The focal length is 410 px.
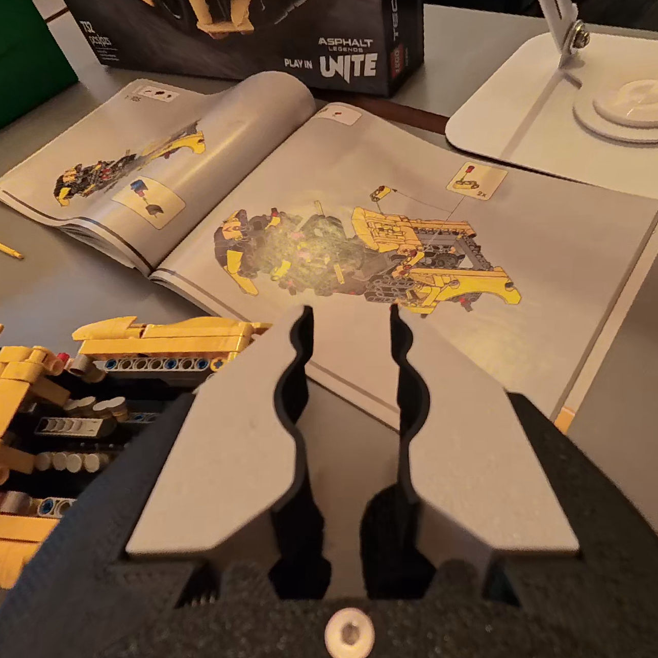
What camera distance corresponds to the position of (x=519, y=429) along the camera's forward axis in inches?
3.16

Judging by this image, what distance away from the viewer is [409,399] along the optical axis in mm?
105

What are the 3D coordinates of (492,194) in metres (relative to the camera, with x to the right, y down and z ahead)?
(0.106, -0.085, 0.263)

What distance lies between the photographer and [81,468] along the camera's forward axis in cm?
17.9

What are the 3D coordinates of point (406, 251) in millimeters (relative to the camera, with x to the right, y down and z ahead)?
(48, -47, 253)

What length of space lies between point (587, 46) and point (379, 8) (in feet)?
0.544

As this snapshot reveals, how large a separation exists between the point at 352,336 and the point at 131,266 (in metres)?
0.173

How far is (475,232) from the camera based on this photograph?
24.8cm

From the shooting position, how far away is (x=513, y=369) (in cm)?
19.5

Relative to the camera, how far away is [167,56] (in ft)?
1.492

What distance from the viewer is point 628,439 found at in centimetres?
16.5

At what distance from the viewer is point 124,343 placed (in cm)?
20.2

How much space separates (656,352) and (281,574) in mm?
198

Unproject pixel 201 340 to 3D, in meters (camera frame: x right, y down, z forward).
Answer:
(-0.057, 0.006, 0.192)

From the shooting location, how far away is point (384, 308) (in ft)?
0.766

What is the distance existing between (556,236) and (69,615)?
0.259m
